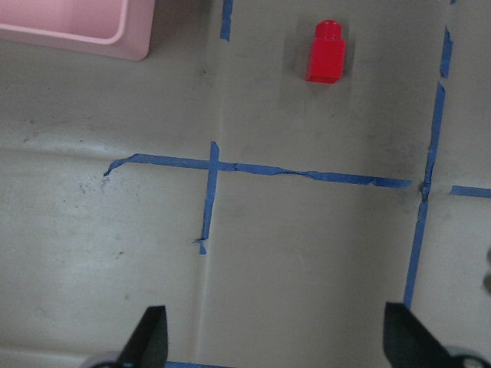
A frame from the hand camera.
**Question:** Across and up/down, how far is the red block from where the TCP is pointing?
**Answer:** Right by 6.5 cm, up by 15.6 cm.

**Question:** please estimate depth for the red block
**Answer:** 34.8 cm.

